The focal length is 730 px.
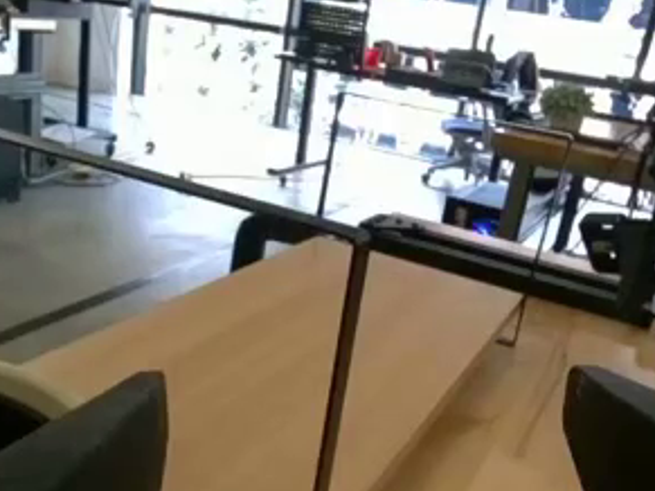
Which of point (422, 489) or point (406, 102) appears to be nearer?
point (422, 489)

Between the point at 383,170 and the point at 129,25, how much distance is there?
1.756 meters

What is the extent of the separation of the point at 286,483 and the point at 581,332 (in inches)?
16.70

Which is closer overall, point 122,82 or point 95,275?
point 95,275

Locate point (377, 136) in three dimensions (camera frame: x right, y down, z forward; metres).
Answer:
(0.226, -0.504, 3.425)

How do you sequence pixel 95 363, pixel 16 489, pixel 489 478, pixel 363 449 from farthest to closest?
pixel 489 478, pixel 95 363, pixel 363 449, pixel 16 489

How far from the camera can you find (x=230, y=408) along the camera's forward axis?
36.3 cm

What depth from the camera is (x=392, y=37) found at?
3.502 m

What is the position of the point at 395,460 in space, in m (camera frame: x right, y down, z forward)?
(0.032, 0.103, 0.345)

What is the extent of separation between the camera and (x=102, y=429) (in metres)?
0.082

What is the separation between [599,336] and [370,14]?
2.921m

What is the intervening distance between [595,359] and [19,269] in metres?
2.504

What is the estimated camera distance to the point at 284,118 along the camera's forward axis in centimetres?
375.9

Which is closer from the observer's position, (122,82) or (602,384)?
(602,384)

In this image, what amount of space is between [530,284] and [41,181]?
356.5cm

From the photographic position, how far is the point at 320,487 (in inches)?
9.92

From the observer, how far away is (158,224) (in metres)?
3.443

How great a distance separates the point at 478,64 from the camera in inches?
122.83

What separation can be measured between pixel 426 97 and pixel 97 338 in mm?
3041

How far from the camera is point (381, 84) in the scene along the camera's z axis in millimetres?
3335

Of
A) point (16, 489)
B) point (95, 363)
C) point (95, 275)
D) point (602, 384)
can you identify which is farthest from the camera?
point (95, 275)

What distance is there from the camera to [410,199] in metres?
3.153

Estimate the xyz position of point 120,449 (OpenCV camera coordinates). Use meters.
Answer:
(-0.024, 0.024, 0.083)
